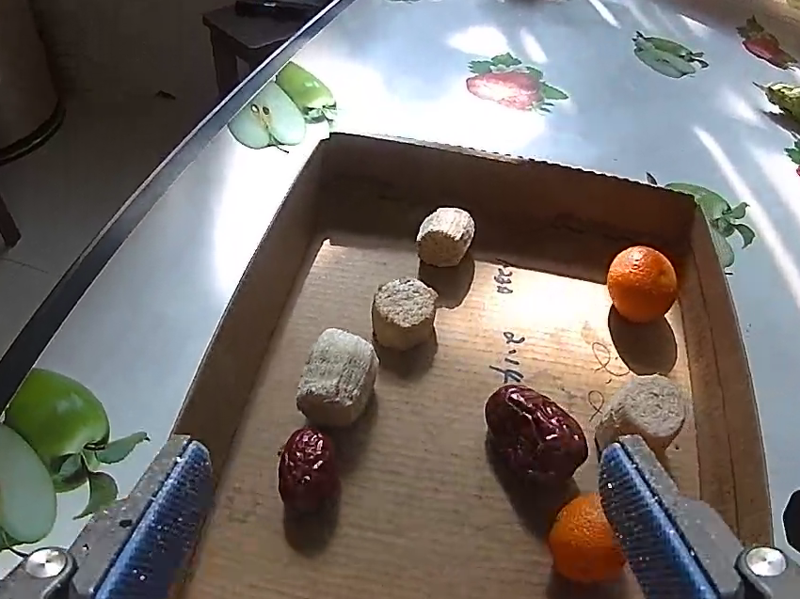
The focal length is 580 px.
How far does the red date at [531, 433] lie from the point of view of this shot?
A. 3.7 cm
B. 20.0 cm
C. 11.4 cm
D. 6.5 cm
B

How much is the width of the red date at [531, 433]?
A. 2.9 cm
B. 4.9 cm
A

